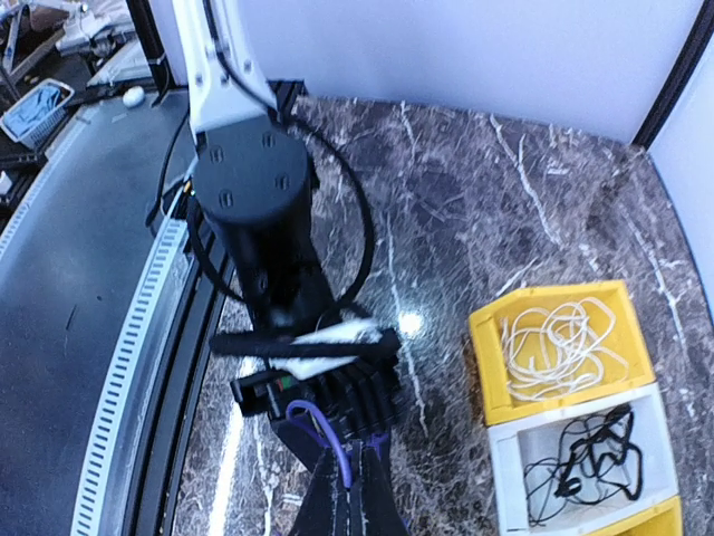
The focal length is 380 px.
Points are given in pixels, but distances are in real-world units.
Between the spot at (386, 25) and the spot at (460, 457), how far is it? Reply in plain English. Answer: roughly 635 millimetres
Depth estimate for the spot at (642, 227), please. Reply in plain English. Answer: The camera is 485 millimetres from the spot at (642, 227).
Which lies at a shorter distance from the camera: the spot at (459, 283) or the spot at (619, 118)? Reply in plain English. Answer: It looks like the spot at (459, 283) is nearer.
